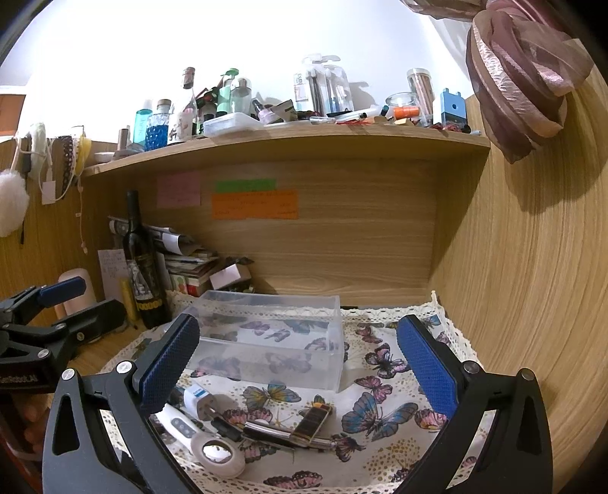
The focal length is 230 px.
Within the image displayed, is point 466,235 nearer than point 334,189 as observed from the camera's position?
Yes

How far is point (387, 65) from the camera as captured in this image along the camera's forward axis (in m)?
0.40

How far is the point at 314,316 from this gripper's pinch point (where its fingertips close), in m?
0.36

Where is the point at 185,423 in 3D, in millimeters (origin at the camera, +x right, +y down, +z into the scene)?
(-129, 197, 193)

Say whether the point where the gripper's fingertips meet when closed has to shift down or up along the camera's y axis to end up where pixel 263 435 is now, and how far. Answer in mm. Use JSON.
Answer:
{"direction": "down", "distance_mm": 164}

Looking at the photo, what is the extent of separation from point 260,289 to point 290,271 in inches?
3.61

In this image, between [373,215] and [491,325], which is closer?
[491,325]

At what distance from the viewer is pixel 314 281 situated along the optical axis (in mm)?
544

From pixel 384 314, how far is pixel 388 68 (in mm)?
578

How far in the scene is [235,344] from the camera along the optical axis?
0.909ft

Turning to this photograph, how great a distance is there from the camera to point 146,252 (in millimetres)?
396

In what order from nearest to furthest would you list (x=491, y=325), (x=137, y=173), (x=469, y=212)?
(x=491, y=325) < (x=469, y=212) < (x=137, y=173)

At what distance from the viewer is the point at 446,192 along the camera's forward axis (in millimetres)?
396

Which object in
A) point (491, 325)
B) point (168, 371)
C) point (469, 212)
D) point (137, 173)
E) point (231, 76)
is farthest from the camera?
point (137, 173)

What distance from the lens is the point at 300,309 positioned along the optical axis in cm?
43.2

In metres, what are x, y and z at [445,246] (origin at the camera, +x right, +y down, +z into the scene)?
(0.302, -0.011, 0.412)

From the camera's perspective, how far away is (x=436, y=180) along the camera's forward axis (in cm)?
43.9

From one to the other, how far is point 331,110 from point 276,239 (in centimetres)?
30.9

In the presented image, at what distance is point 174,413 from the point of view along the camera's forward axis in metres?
0.20

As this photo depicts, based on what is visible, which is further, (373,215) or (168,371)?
(373,215)

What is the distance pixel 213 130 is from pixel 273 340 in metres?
0.35

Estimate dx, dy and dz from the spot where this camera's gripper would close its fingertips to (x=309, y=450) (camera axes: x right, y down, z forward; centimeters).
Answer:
(1.2, 17.9, 5.7)

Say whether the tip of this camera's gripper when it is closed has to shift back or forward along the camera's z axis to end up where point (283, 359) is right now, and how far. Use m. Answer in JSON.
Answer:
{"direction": "forward", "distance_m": 0.145}

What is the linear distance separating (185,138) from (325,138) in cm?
23.0

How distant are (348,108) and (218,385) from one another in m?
0.55

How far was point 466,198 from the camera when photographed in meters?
0.32

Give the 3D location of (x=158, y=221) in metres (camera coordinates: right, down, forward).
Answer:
(-0.386, -0.084, 0.564)
